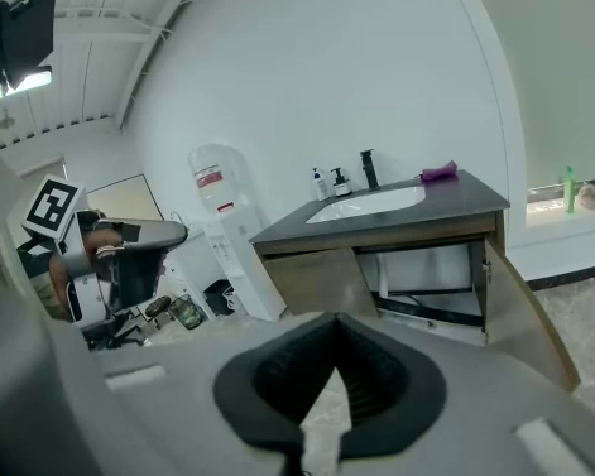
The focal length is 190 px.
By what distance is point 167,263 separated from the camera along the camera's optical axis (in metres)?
1.682

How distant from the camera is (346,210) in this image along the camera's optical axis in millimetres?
829

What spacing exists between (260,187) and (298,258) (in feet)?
2.444

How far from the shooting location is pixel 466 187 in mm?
405

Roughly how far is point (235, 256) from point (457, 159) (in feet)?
4.367

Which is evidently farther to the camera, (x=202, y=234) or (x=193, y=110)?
(x=202, y=234)

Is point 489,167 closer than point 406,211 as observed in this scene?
No

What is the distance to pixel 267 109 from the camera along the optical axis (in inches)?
36.96

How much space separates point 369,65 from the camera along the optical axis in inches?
22.81

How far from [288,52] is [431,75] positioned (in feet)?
2.335

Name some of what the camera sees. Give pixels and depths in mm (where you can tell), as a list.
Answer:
- sink [369, 201]: 758 mm
- cabinet door [526, 321]

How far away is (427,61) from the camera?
45.0cm

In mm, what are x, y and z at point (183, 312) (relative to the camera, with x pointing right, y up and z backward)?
(-1107, -721, -1732)

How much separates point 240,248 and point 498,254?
126.1 centimetres

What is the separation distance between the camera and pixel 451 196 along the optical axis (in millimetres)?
400

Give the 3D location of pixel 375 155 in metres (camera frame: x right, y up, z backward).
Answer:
(0.348, 0.374, -0.761)

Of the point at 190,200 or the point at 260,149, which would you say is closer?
the point at 260,149

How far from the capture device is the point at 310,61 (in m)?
0.698
